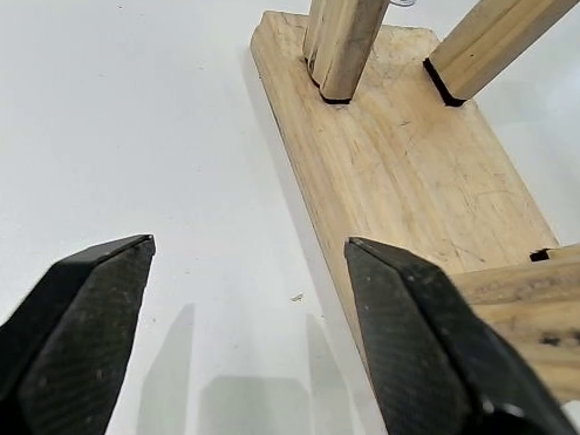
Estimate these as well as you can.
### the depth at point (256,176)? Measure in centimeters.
19.3cm

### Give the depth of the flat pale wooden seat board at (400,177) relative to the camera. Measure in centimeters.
18.8cm

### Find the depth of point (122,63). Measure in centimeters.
19.1cm

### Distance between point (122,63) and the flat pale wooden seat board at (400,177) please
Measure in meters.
0.162m

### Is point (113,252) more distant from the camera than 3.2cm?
yes

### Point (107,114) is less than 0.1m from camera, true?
no

